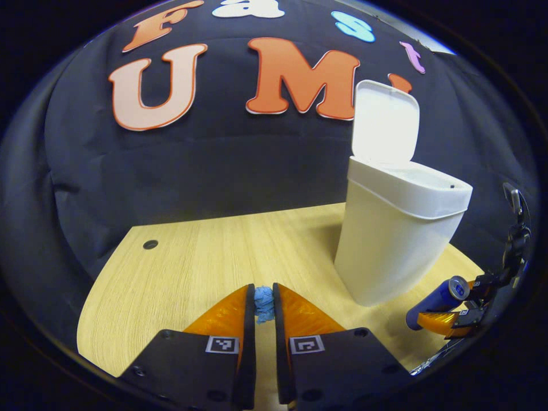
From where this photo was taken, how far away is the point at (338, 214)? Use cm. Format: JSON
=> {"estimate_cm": 69.9}
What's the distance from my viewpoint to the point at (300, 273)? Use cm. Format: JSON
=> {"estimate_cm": 43.0}
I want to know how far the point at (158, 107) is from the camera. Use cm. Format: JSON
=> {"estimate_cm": 35.6}
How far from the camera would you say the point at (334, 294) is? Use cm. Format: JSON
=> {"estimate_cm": 36.4}
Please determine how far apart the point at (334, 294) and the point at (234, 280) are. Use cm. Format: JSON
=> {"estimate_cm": 24.5}
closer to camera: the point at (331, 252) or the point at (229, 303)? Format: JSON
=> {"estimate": "point at (229, 303)"}
